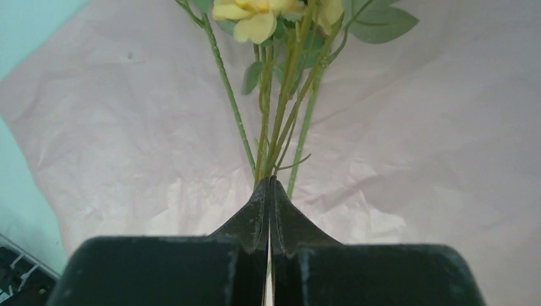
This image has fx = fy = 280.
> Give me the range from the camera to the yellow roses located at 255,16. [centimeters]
About 18.4 cm.
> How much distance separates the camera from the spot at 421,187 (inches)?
Looks like 9.2 in.
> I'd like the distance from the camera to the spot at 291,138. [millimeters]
It's 254 mm away.
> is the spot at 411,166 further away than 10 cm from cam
Yes
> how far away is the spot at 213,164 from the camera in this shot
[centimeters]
Around 28.0 cm.
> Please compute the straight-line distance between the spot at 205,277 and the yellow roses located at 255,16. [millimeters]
Straight line: 186 mm.
